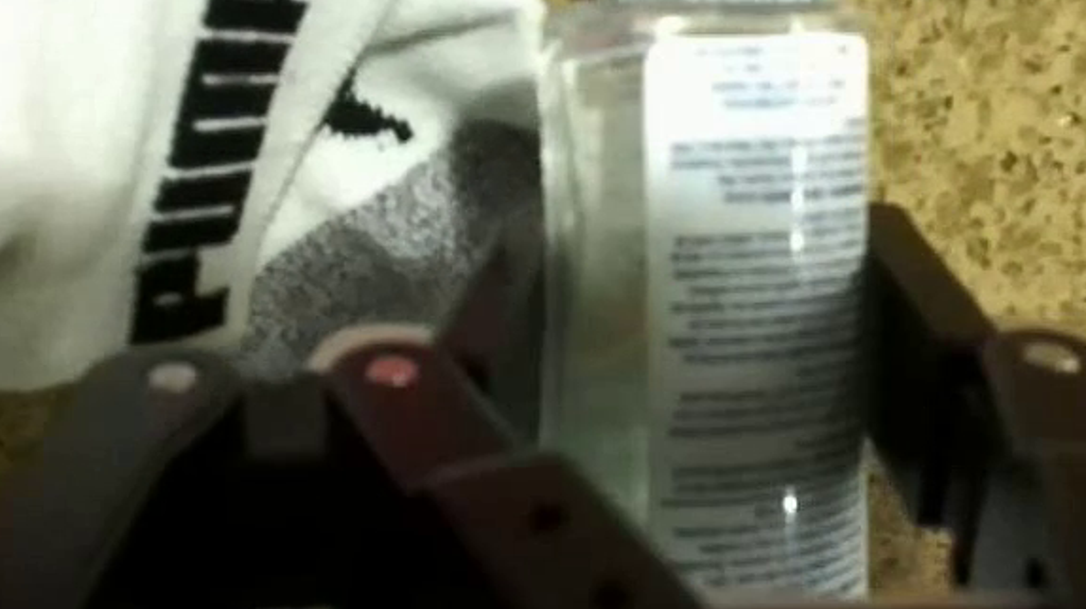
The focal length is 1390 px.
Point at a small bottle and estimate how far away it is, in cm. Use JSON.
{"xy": [702, 99], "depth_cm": 14.7}
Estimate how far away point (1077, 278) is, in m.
0.24
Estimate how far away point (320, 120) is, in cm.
19.3
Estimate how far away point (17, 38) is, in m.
0.14
